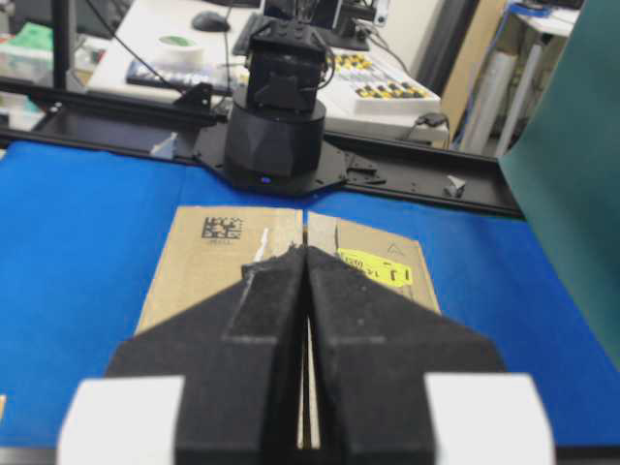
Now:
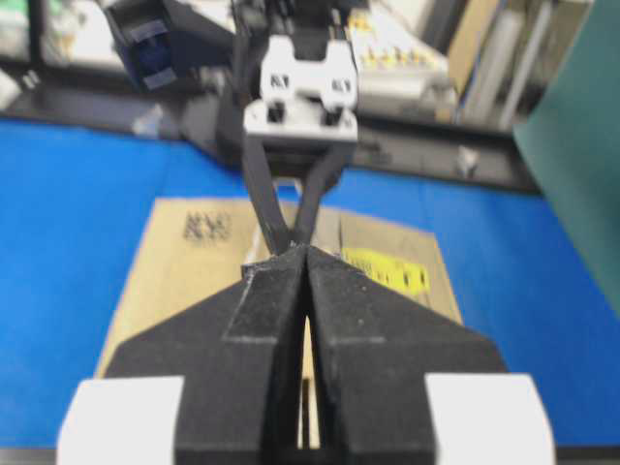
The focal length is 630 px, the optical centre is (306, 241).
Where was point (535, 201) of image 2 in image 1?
[517, 221]
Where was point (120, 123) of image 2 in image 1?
[139, 147]
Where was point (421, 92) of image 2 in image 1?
[415, 125]
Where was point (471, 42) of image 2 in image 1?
[465, 80]
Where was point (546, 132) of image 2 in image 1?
[527, 159]
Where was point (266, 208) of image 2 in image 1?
moved
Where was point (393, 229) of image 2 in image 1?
[383, 234]
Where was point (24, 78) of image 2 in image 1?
[51, 108]
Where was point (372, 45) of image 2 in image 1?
[369, 82]
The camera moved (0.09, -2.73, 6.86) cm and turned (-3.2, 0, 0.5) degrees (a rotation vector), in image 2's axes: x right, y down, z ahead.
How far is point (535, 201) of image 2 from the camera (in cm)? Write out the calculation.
Match in image 1: (517, 221)
Lens distortion: small
Corrected for the turn = (517, 221) rotated by (3.2, 0, -0.5) degrees = (517, 184)
Parallax in x = 517 − 535 = -18 px
Pixels from centre = 517 − 306 = 211 px
Depth = (focal length × move right − pixels from centre × move ahead) / parallax = (630 × 0.09 − 211 × 6.86) / (-18) = (56.7 − 1447.46) / (-18) = -1390.76 / (-18) = 77.3 cm
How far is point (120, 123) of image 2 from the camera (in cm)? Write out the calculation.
Match in image 1: (139, 147)
Lens distortion: small
Corrected for the turn = (139, 147) rotated by (3.2, 0, -0.5) degrees = (136, 112)
Parallax in x = 136 − 120 = 16 px
Pixels from centre = 136 − 306 = -170 px
Depth = (focal length × move right − pixels from centre × move ahead) / parallax = (630 × 0.09 − (-170) × 6.86) / 16 = (56.7 − (-1166.2)) / 16 = 1222.9 / 16 = 76.4 cm
